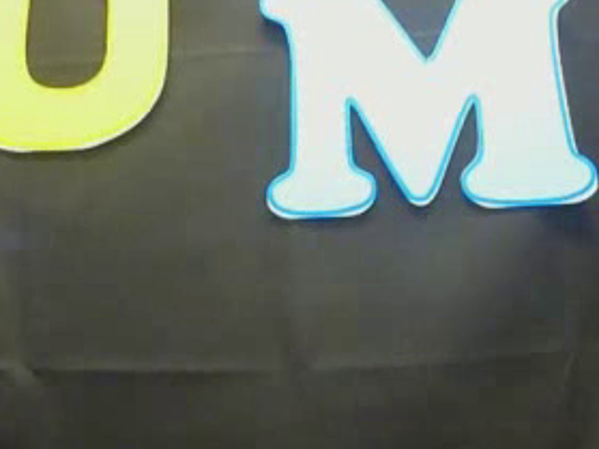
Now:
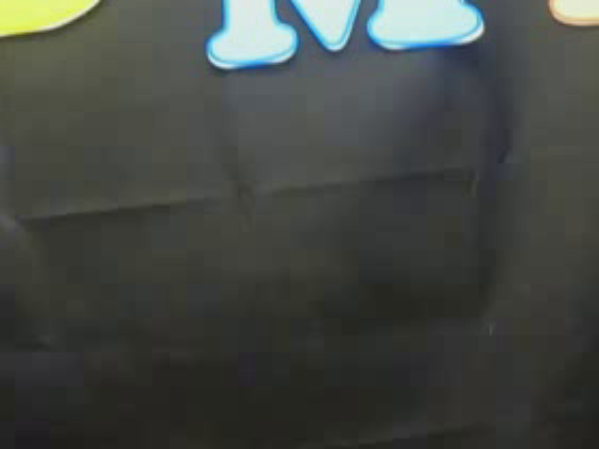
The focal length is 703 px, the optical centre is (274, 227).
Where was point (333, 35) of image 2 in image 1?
[419, 186]
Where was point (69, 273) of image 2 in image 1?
[89, 434]
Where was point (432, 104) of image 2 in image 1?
[529, 277]
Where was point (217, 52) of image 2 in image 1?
[279, 199]
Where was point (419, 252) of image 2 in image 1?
[494, 439]
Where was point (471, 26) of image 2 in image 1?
[582, 184]
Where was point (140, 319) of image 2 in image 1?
out of view
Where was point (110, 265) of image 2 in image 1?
[136, 430]
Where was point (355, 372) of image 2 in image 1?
out of view
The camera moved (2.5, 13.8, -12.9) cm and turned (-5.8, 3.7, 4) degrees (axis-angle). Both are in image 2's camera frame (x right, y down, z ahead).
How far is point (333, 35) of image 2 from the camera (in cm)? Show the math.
Same point in image 1: (419, 186)
Lens distortion: too large to triangulate
Estimated depth ≈ 83.5 cm
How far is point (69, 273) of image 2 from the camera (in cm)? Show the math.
Same point in image 1: (89, 434)
Lens distortion: too large to triangulate
Estimated depth ≈ 87.5 cm
